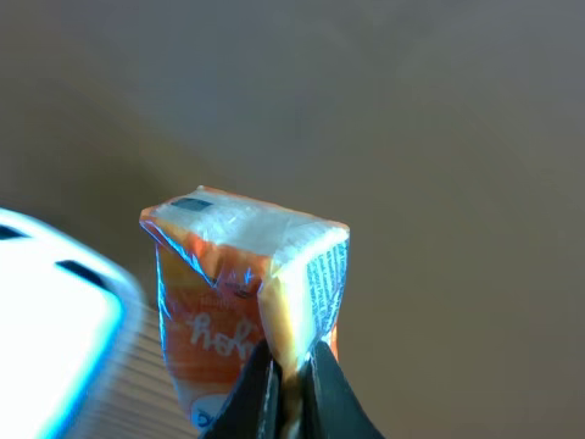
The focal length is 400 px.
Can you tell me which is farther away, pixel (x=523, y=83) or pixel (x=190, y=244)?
Pixel (x=523, y=83).
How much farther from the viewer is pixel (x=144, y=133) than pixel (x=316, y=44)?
Approximately 3.8 centimetres.
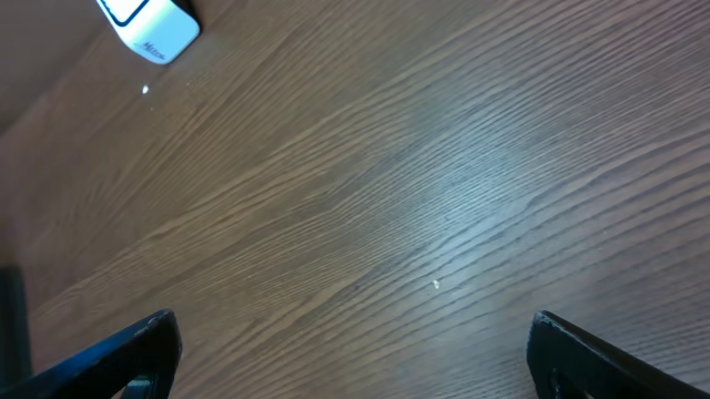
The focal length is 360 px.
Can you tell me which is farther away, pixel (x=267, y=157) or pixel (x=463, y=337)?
Pixel (x=267, y=157).
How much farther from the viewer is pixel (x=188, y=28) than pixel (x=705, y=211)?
Approximately 23.2 centimetres.
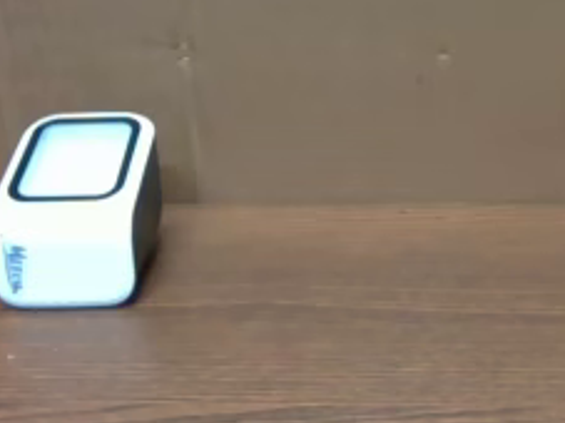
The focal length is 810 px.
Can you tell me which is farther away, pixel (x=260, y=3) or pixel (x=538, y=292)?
Pixel (x=260, y=3).
